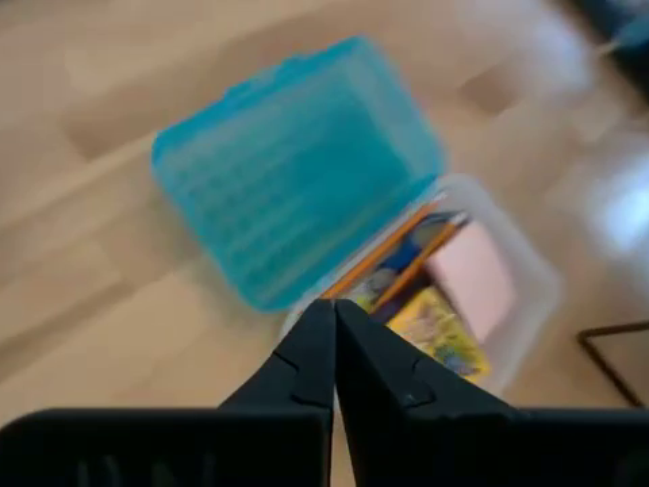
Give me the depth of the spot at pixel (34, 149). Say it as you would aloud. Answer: Twenty-seven centimetres.
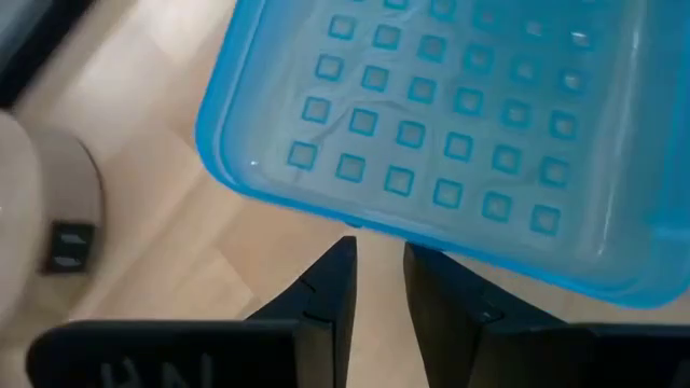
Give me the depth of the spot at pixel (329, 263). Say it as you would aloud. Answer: Nine centimetres.
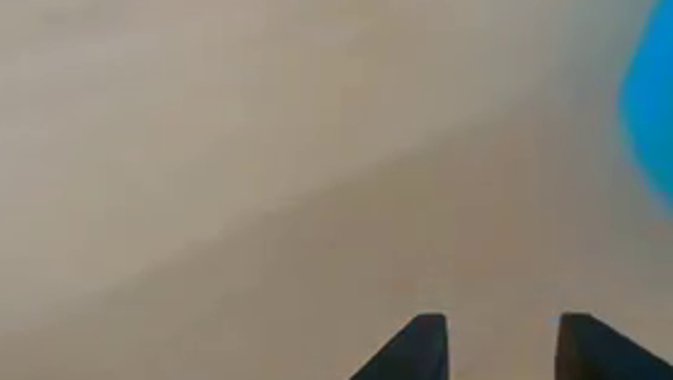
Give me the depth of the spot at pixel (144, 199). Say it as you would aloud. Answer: Fifteen centimetres.
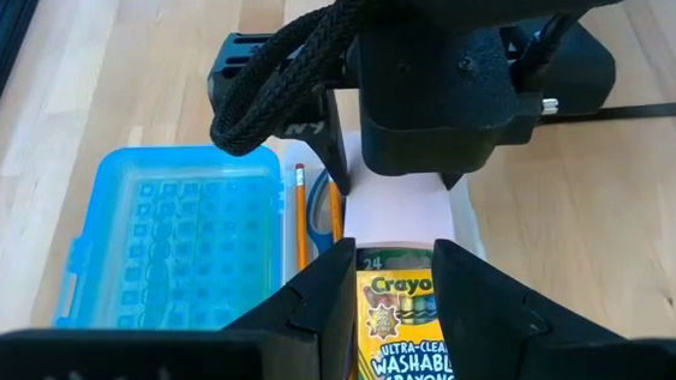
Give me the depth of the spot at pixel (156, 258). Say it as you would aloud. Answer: Thirty centimetres.
